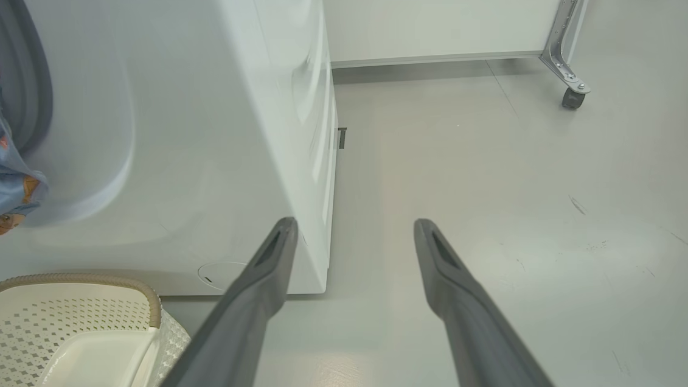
Less than 160 cm from the camera: is that where the spot at (451, 50) is? (yes/no) yes
Less than 200 cm from the camera: is that where the spot at (421, 70) is? (yes/no) yes
Less than 82 cm from the camera: is that where the spot at (11, 289) is? (yes/no) yes
Less than 16 cm from the camera: is that where the spot at (50, 291) is? (yes/no) no
Less than 9.8 cm from the camera: is that where the spot at (212, 1) is? (yes/no) no
Less than 60 cm from the camera: is that where the spot at (11, 209) is? (yes/no) yes
distance camera the spot at (373, 147)
Use cm. No need to be exact. Its depth is about 71 cm.
